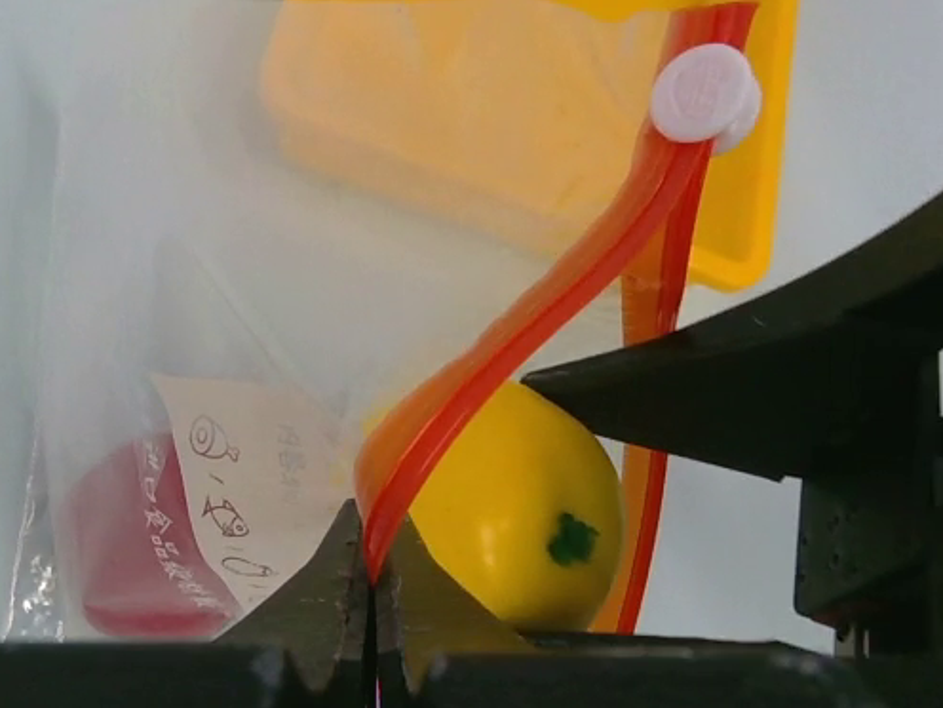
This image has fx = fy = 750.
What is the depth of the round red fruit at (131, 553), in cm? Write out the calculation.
True size: about 4.7 cm
Opposite edges: (78, 574), (190, 531)
Size in the image = sqrt((190 - 78)^2 + (574 - 531)^2) = 120 px
Distance from the camera = focal length * true size / size in the image = 750 * 4.7 / 120 = 29.4 cm
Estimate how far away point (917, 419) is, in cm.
15.6
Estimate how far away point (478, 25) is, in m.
0.401
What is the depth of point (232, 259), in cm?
35.0
